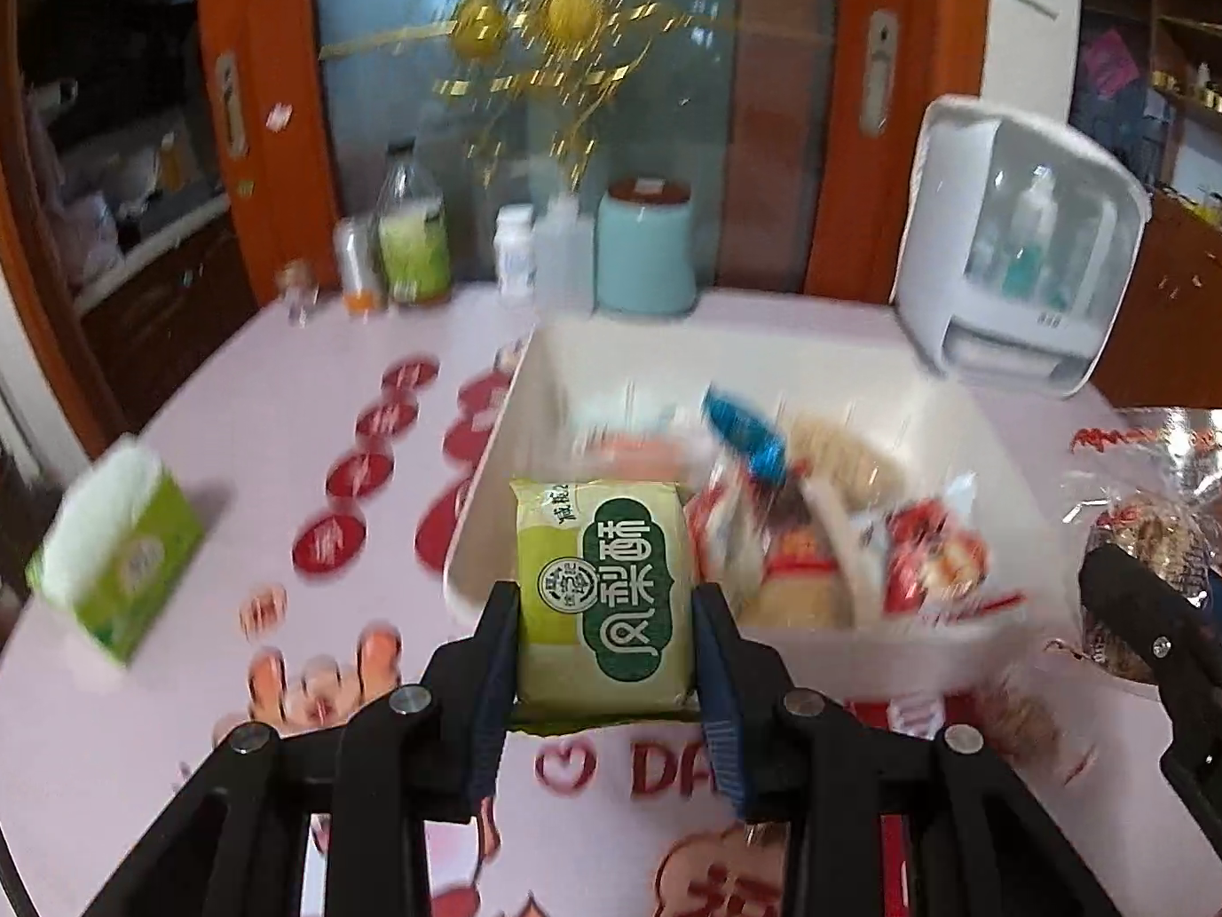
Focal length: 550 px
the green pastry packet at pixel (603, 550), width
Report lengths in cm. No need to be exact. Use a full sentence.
The physical width of the green pastry packet at pixel (603, 550) comes out to 4 cm.
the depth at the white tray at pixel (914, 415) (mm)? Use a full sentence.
The range from the camera to the white tray at pixel (914, 415) is 384 mm.
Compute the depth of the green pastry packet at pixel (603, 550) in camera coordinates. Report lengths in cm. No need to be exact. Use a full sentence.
The z-distance from the camera to the green pastry packet at pixel (603, 550) is 12 cm.
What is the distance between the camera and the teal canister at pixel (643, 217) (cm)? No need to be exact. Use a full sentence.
The teal canister at pixel (643, 217) lies at roughly 49 cm from the camera.
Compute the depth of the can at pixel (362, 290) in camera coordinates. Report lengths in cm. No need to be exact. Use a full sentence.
From the viewpoint of this photo, the can at pixel (362, 290) is 56 cm away.
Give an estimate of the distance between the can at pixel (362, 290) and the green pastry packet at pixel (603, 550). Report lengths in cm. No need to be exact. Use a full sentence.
distance from the can at pixel (362, 290) to the green pastry packet at pixel (603, 550) is roughly 56 cm
